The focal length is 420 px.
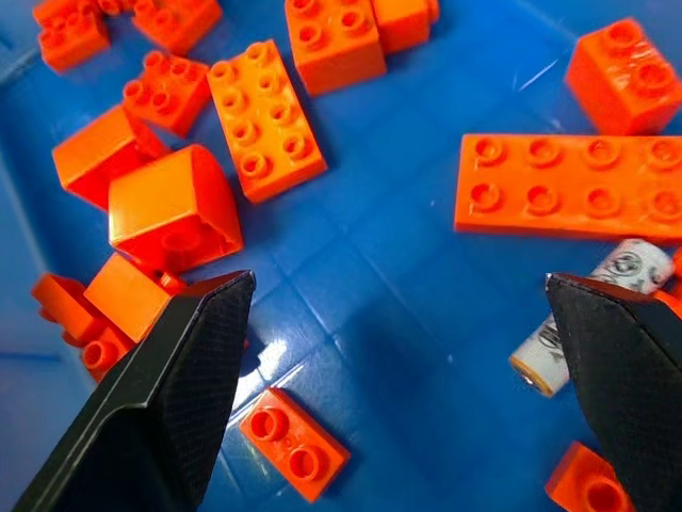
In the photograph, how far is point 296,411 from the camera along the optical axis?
12.0cm

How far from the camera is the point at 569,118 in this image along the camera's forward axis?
0.135 m

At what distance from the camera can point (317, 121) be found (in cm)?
15.7

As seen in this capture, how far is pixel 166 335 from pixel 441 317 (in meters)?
0.081

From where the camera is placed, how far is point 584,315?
8.6 centimetres

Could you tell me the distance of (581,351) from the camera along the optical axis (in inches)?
3.44

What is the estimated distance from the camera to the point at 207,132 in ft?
0.552

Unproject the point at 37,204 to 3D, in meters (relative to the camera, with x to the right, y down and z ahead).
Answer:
(-0.124, -0.021, 0.172)

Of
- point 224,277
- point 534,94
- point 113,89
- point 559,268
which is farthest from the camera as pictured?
point 113,89

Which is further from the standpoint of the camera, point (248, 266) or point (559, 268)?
point (248, 266)

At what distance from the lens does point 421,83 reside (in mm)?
152

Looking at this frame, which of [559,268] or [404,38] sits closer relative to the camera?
[559,268]

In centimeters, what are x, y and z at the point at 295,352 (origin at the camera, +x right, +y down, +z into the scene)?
(-1.3, 3.1, 13.2)

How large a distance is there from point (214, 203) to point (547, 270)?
0.104m

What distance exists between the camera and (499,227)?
4.87 inches

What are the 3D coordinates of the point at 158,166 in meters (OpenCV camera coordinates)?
(-0.056, -0.028, 0.131)

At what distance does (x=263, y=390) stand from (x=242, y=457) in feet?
0.066

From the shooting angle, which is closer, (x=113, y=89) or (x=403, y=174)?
(x=403, y=174)

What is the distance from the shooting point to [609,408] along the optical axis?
3.07 inches

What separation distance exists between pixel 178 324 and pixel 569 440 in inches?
3.95

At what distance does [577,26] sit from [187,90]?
14.7 centimetres

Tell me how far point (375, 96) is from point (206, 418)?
12.5cm

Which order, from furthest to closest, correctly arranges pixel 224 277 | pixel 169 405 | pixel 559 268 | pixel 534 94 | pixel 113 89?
pixel 113 89
pixel 534 94
pixel 559 268
pixel 224 277
pixel 169 405
